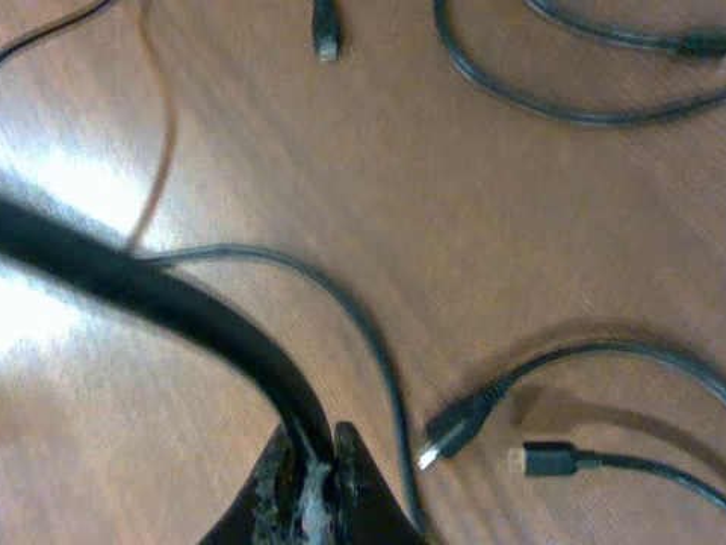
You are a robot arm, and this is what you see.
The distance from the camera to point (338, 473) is 0.07 m.
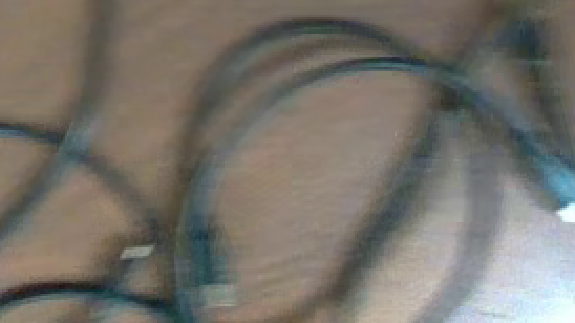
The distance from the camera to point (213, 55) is 0.31 m.
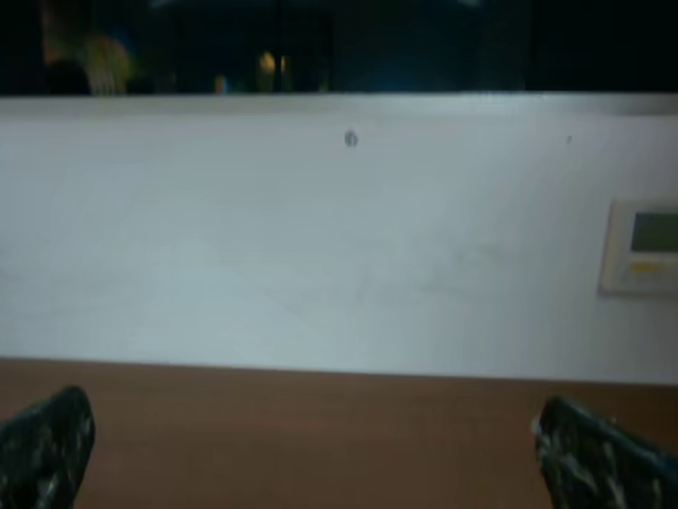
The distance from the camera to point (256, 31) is 0.57 m.
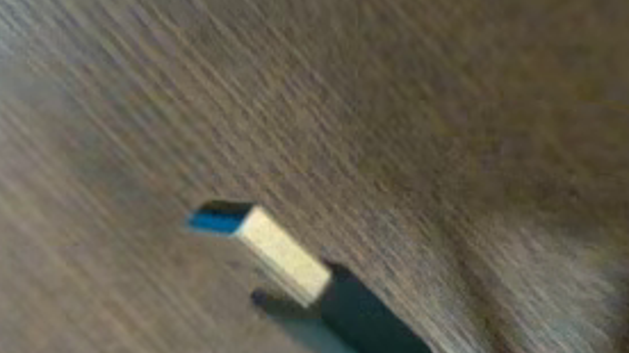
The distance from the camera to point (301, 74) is 0.11 m.
